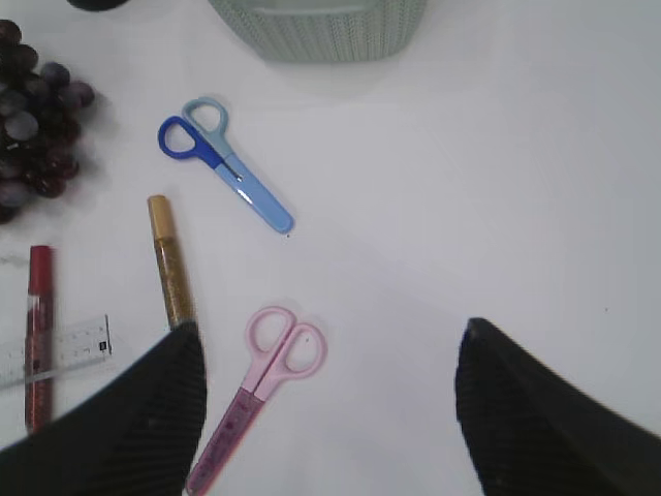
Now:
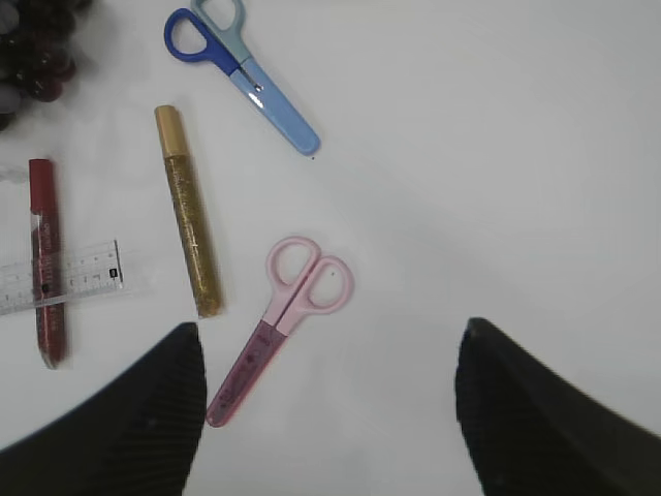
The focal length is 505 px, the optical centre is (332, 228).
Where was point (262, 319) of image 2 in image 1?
[241, 386]
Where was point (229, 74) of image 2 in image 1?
[214, 168]
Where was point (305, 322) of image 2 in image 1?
[281, 388]
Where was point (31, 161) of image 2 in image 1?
[32, 248]
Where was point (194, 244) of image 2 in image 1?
[179, 317]
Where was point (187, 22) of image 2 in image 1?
[178, 126]
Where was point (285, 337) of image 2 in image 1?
[263, 402]
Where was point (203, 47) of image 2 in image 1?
[192, 146]
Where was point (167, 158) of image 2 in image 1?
[157, 240]
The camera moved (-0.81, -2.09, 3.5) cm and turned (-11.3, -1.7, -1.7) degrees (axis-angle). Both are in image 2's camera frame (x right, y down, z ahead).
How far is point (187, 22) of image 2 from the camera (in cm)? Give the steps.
Match in image 1: (178, 126)
Lens distortion: small
Without the rotation = (178, 126) rotated by (11.3, 1.7, 1.7) degrees = (190, 13)
Parallax in y = 13 - 22 = -9 px, too small to triangulate
Depth: about 31.9 cm
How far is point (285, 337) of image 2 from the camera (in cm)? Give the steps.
Match in image 1: (263, 402)
Lens distortion: small
Without the rotation = (263, 402) rotated by (11.3, 1.7, 1.7) degrees = (278, 294)
Parallax in y = 294 - 337 = -43 px
Pixels from centre = 294 - 228 = 66 px
Depth = (focal length * move down - pixels from centre * move ahead) / parallax = (505 * (-2.09) - 66 * 3.5) / (-43) = (-1055.45 - 231) / (-43) = -1286.45 / (-43) = 29.9 cm
